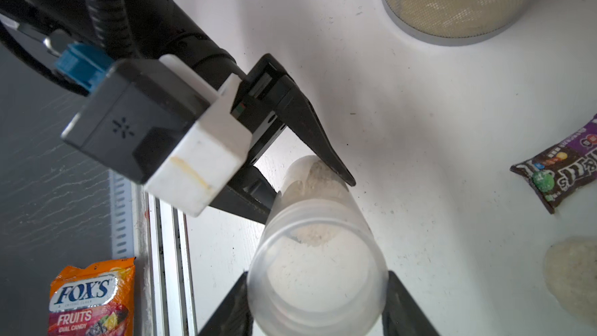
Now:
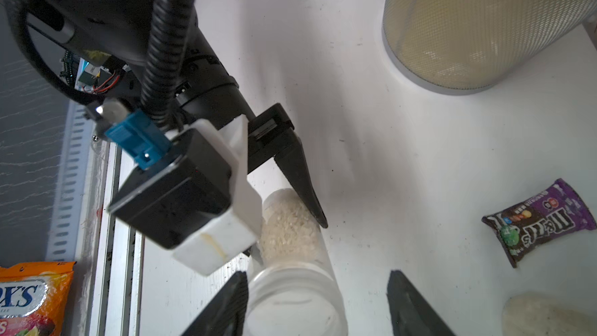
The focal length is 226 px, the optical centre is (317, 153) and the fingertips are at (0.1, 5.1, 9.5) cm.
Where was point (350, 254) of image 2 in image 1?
[375, 222]
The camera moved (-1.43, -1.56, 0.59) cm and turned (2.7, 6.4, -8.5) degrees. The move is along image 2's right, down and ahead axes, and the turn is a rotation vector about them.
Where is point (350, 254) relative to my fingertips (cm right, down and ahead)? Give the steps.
Same point in image 1: (375, 222)
Lens distortion: small, but non-square pixels can throw off triangulation
Depth by eye ≈ 29.2 cm
Right of the camera ≈ 4.3 cm
Down from the camera ≈ 12.2 cm
From the fingertips = (right, down, depth) - fingertips = (4.3, 12.2, 29.2) - (0.1, 5.1, 9.5) = (4.2, 7.1, 19.7) cm
Between the fingers? no
